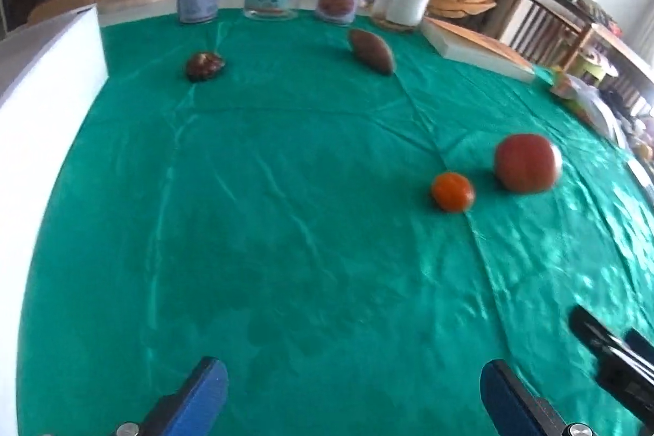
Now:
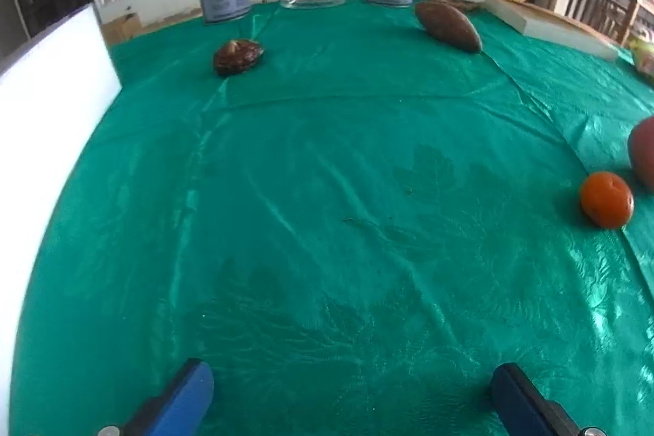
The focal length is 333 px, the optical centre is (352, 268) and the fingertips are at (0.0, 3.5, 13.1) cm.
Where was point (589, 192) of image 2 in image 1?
[436, 185]
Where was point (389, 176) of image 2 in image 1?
[297, 167]
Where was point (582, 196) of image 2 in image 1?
[432, 188]
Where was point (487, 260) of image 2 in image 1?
[350, 222]
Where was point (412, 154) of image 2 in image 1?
[315, 154]
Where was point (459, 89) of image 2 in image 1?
[362, 107]
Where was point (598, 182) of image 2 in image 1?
[443, 178]
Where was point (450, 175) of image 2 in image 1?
[338, 169]
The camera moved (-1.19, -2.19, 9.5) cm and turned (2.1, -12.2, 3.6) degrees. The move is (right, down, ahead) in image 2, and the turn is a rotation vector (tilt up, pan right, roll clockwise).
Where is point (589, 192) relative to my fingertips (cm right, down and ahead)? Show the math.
In image 1: (436, 185)
Lens distortion: too large to triangulate
Estimated depth: about 14.3 cm
Right of the camera: about 12.8 cm
Down from the camera: about -4.1 cm
Offset = (right, down, depth) - fingertips = (12.8, -4.1, 14.3) - (0.0, 3.5, 13.1) = (12.8, -7.6, 1.2) cm
Would the fingertips close on that exact spot? no
